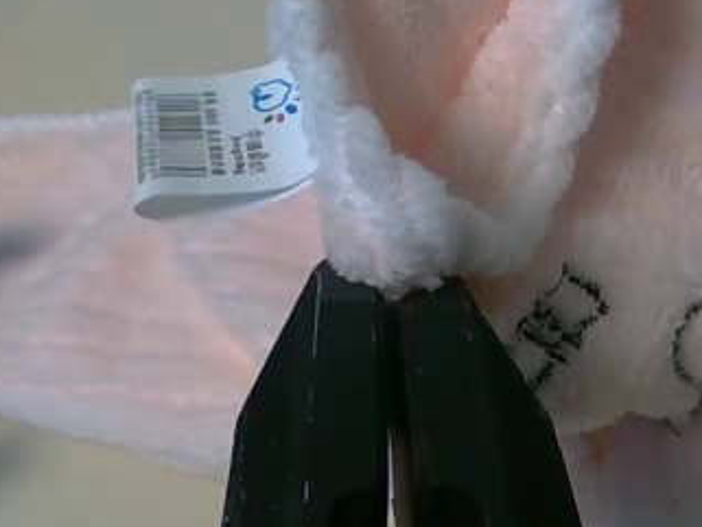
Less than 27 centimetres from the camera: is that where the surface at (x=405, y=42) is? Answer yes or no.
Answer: Yes.
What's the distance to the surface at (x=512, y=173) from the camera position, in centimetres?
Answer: 12.6 centimetres.
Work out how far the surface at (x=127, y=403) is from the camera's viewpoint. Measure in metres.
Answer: Maybe 0.262 metres.
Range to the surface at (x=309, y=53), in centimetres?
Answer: About 12.3 centimetres.
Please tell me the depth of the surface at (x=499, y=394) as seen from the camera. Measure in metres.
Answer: I'd estimate 0.093 metres.
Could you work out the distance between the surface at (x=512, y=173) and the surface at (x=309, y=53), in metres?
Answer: 0.034 metres
